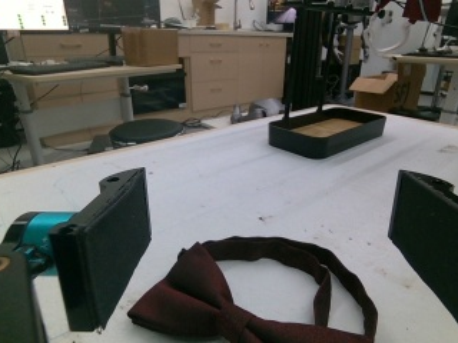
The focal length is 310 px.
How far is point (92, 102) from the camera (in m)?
1.824
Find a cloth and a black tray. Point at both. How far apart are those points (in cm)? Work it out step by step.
Cloth: pixel (186, 309), depth: about 16.0 cm
Black tray: pixel (314, 140), depth: about 39.8 cm
Offset in the image plane: about 16.5 cm
Depth offset = 39.8 - 16.0 = 23.8 cm
Distance = sqrt(offset in the image plane^2 + depth offset^2) = sqrt(16.5^2 + 23.8^2) = 29.0 cm
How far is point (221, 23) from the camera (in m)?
3.119
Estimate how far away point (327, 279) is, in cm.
18.8
